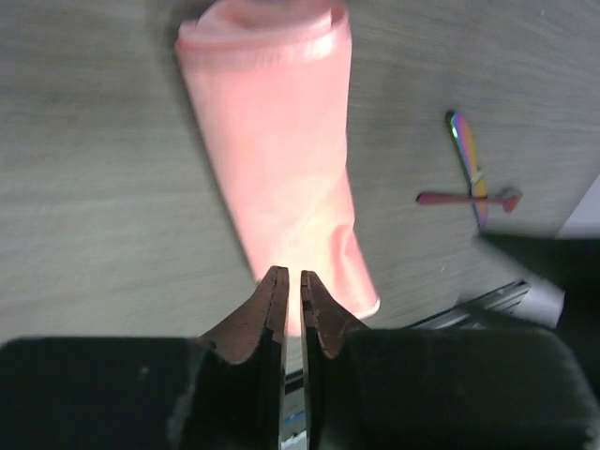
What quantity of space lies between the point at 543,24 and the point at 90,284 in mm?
386

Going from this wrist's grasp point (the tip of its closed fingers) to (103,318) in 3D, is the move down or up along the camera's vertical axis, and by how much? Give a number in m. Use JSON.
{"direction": "down", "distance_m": 0.037}

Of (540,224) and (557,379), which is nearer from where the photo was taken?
(557,379)

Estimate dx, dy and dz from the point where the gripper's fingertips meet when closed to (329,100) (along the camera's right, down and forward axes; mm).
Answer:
(17, -78, 26)

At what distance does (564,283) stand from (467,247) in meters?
0.255

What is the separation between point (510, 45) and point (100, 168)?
1.021 ft

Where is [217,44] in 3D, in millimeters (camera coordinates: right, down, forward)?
(-34, -74, 148)

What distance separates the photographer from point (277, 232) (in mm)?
230

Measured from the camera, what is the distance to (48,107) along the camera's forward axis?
0.149 meters

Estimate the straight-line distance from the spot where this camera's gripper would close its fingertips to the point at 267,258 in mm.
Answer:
98

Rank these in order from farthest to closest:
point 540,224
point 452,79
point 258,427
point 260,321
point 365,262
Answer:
1. point 540,224
2. point 365,262
3. point 452,79
4. point 260,321
5. point 258,427

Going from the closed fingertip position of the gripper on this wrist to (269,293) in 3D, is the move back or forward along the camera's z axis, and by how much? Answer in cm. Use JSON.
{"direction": "back", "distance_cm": 4.0}

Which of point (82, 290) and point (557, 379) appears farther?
point (82, 290)

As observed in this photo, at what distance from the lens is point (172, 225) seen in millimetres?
213

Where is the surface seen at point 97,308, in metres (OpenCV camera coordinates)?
(-0.120, 0.048, 0.216)

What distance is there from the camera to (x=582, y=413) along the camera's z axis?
0.098 feet

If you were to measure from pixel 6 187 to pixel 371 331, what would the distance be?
183 millimetres

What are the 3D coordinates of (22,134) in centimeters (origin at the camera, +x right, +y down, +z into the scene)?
(-11.5, -3.8, 15.0)

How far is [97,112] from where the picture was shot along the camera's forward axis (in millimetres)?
160

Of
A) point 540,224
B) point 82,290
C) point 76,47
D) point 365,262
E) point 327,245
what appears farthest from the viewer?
point 540,224

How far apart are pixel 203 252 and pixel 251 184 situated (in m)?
0.064

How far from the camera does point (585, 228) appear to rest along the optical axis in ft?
2.129

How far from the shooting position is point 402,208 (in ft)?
1.100

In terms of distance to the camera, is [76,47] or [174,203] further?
[174,203]

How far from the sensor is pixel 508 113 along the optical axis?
34.7cm

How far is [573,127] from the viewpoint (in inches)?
17.48

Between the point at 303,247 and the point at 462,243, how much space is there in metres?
0.285
